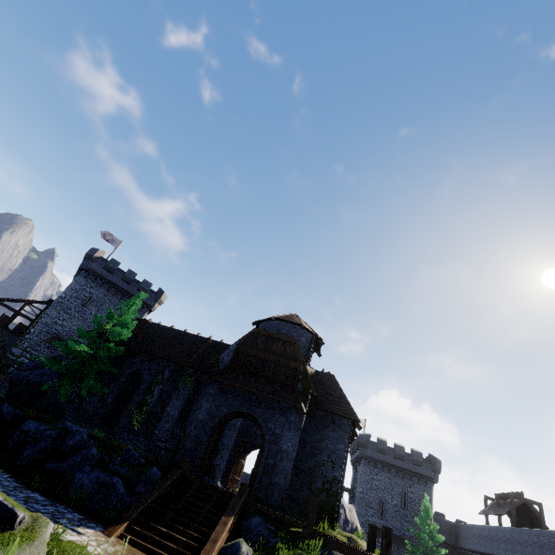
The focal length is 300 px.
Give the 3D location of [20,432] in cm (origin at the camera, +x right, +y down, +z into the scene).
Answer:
(-1159, 701, 1354)

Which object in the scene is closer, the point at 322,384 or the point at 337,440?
the point at 337,440

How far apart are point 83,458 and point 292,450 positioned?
9792 mm

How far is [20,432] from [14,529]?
9.29 metres

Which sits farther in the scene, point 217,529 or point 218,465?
point 218,465

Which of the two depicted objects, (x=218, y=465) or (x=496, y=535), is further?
(x=496, y=535)

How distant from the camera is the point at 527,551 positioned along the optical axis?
2910cm

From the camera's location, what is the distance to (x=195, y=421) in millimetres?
17412

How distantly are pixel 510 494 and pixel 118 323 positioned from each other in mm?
44783

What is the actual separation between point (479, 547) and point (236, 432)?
3522cm

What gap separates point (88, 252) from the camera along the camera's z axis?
1550 inches

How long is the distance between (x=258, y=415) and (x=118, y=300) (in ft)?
103

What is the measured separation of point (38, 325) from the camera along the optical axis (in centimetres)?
3426

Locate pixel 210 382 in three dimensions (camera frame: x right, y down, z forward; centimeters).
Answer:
(-418, 653, 1874)

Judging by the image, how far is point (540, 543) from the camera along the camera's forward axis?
91.1ft

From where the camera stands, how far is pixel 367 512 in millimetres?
42348

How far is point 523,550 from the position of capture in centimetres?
2958

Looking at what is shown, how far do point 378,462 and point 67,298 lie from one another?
48.7m

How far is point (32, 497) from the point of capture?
1005 centimetres

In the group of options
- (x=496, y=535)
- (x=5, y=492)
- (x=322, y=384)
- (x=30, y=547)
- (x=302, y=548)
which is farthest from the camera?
(x=496, y=535)

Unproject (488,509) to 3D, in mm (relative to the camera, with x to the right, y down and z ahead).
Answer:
(25597, 28206, 37290)

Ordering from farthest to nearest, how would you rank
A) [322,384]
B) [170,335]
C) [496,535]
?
1. [496,535]
2. [170,335]
3. [322,384]

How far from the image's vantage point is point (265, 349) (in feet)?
65.6
